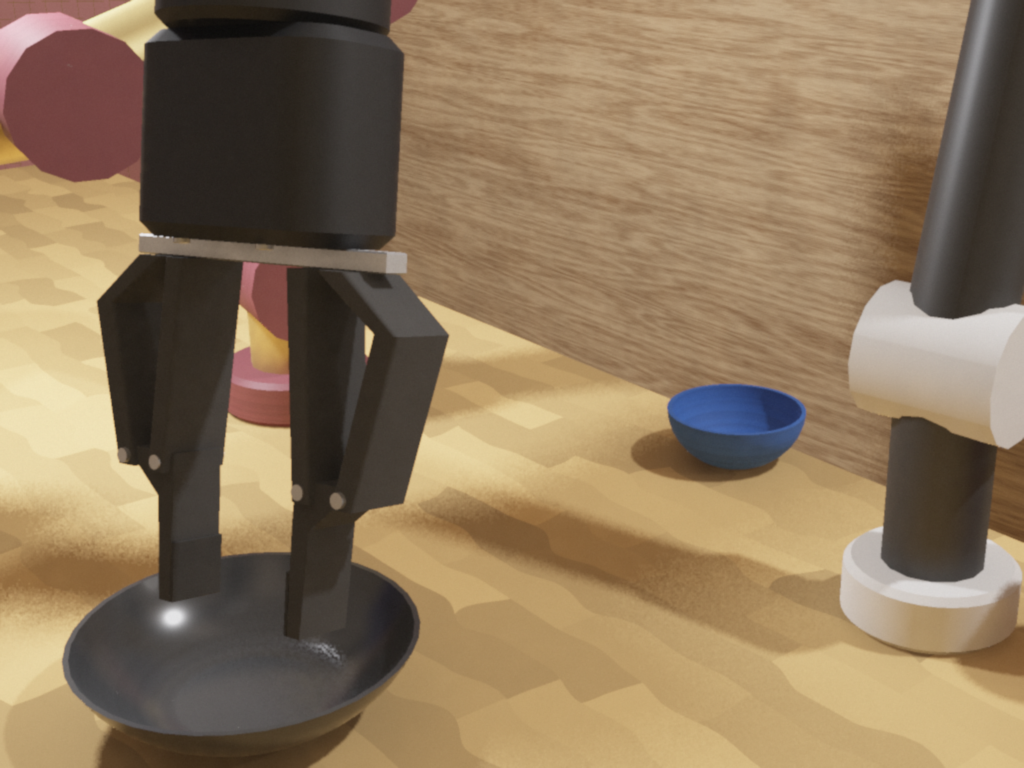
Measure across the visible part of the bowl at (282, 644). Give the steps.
Real size ~ 17.3 cm
Edge pixels: (77, 696), (417, 611)
Apparent size = sqrt((417 - 77)**2 + (696 - 611)**2) = 350 px
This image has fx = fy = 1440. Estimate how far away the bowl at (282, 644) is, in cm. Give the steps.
Distance from the camera = focal length * real size / apparent size = 1440 * 17.3 / 350 = 71.2 cm
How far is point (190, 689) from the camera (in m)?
0.754
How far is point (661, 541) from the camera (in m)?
0.910
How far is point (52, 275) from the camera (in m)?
1.496
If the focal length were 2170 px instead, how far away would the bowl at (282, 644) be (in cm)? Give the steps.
Distance from the camera = focal length * real size / apparent size = 2170 * 17.3 / 350 = 107.3 cm
